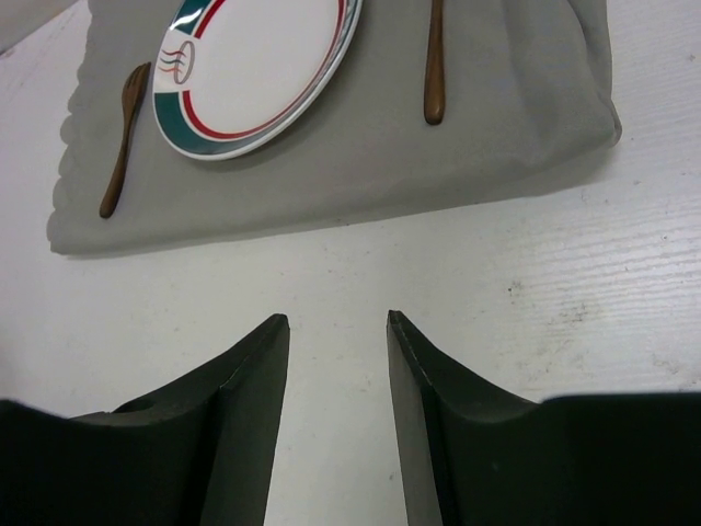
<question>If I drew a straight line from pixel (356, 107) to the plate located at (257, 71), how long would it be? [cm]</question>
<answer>About 10.2 cm.</answer>
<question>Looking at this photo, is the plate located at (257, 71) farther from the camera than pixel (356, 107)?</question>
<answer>Yes.</answer>
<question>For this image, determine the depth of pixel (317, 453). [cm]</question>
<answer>Looks like 24.9 cm.</answer>
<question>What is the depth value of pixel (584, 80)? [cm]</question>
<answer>19.0 cm.</answer>
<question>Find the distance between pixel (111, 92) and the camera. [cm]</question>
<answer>41.7 cm.</answer>
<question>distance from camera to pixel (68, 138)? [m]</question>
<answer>Pixel (68, 138) sits about 0.423 m away.</answer>
